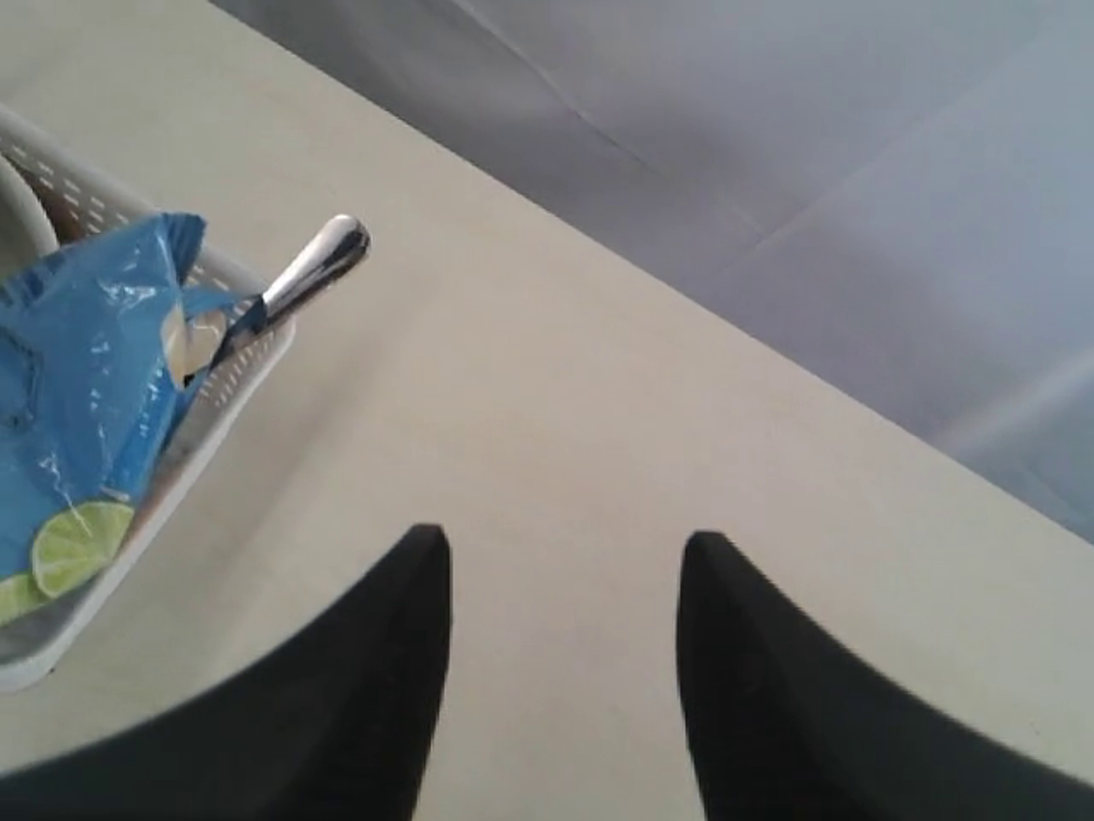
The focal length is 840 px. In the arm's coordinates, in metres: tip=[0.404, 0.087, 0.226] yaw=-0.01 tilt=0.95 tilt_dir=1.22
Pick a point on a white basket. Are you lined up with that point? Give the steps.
White basket: at (36, 640)
Going straight down, the gripper lands at: (256, 762)
Gap right in the picture ≈ -0.074 m
Gap up in the picture ≈ 0.019 m
Picture right, in the arm's axes = (cos(yaw), sin(yaw)) = (cos(-0.01), sin(-0.01)) = (1.000, -0.010)
Picture up, in the arm's axes = (-sin(yaw), cos(yaw)) = (0.010, 1.000)
Move = gap right * picture right + gap up * picture up = -0.074 * (1.000, -0.010) + 0.019 * (0.010, 1.000) = (-0.074, 0.020) m
New position = tip + move = (0.404, 0.087) + (-0.074, 0.020) = (0.330, 0.107) m
Distance to move = sqrt((-0.074)^2 + 0.020^2) = 0.077 m
Lined up (within 0.02 m)? 0.077 >= 0.02, so no
